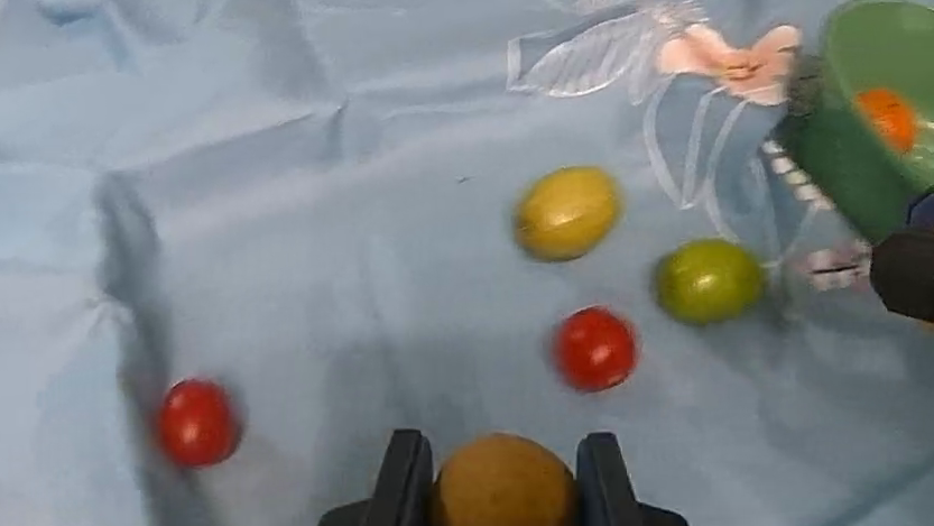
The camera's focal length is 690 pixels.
**Which half of the photo should I crop off to remove the part of the cloth at (220, 95), right or left? Return JSON.**
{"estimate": "left"}

**Assuming they are the same real size, which would fill more of this camera's frame, the small round fruit at (500, 510) or the tomato at (594, 343)? Return JSON.**
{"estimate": "the small round fruit"}

